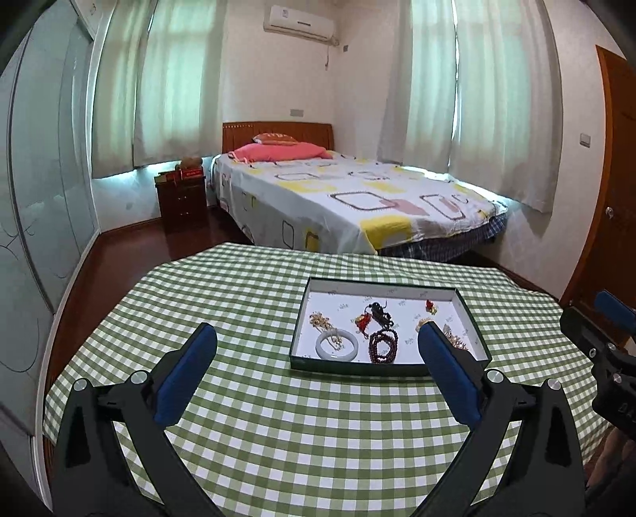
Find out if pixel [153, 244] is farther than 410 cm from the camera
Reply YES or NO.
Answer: NO
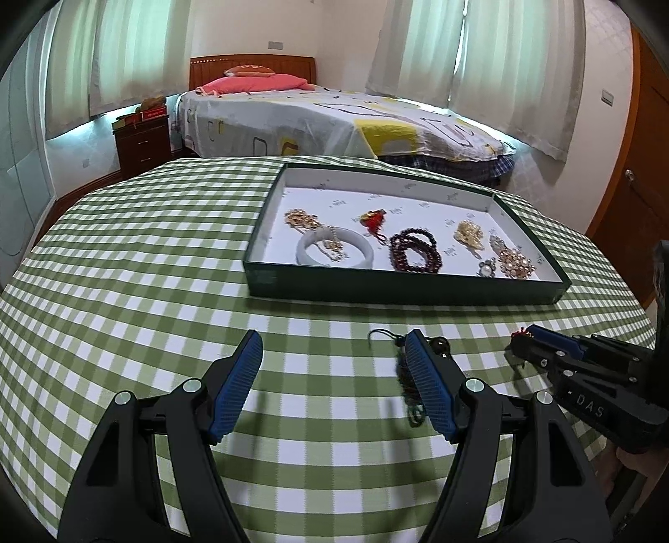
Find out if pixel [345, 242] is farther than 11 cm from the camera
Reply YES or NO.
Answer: YES
